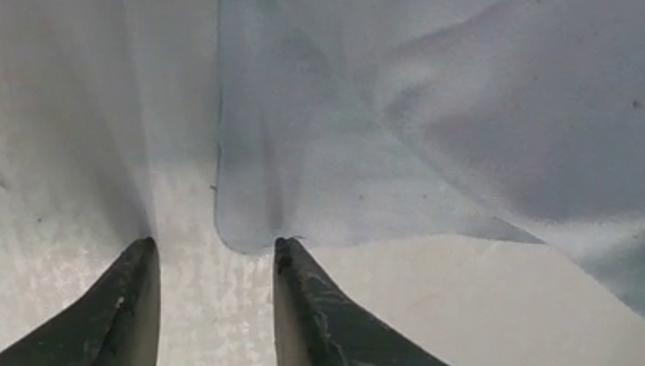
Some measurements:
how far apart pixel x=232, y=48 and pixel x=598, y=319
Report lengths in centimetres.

13.8

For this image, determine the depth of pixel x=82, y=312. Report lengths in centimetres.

9.9

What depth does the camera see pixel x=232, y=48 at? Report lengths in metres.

0.126

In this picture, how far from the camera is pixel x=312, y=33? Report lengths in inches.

5.0

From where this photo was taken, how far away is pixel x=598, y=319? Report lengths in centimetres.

21.1

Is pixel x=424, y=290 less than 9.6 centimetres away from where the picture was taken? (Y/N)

N

